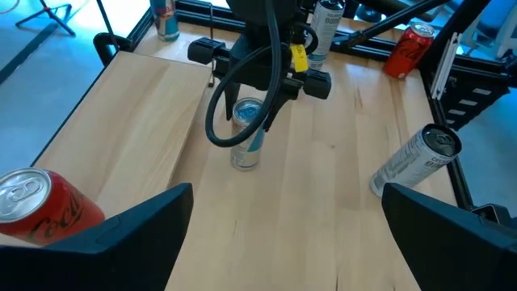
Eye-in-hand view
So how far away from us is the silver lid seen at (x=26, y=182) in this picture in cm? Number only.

24.1

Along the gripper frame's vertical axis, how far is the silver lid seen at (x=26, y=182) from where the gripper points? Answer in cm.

5.7 down

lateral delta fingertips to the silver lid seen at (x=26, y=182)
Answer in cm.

23.0 left

